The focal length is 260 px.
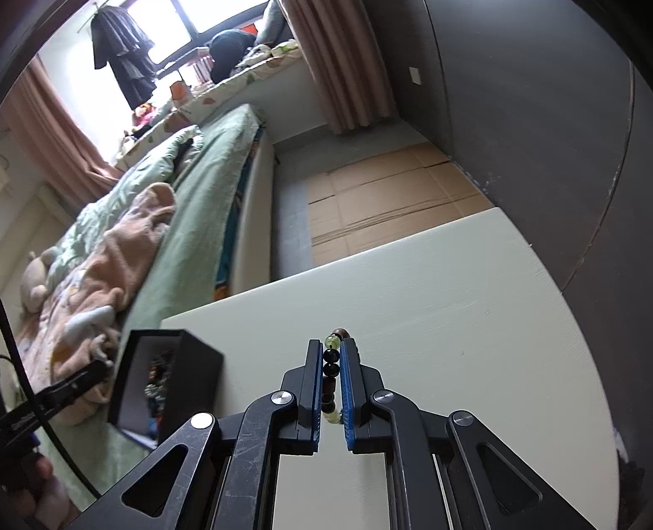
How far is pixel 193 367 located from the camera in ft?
0.648

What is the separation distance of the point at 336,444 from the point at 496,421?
0.381 ft

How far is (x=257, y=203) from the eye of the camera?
0.884 metres

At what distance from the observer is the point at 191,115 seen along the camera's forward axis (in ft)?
4.151

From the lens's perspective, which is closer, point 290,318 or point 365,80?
point 290,318

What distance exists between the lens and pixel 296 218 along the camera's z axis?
1.102m

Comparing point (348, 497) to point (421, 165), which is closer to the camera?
point (348, 497)

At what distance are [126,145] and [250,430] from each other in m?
2.290

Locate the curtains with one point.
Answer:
(337,57)

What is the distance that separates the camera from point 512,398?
126 mm

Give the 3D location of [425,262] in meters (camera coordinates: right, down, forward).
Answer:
(0.089, -0.003, 0.222)

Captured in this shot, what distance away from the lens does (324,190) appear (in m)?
1.161

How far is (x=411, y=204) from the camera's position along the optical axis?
0.914 m

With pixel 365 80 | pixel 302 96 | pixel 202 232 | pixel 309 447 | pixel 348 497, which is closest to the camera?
pixel 309 447

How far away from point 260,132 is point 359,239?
83.9 cm

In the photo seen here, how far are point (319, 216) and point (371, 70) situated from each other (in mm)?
944

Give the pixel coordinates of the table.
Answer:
(430,287)

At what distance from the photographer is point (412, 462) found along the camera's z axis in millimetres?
45

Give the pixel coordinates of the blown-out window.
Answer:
(157, 32)

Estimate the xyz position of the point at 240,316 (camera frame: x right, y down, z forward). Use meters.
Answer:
(-0.092, 0.055, 0.262)
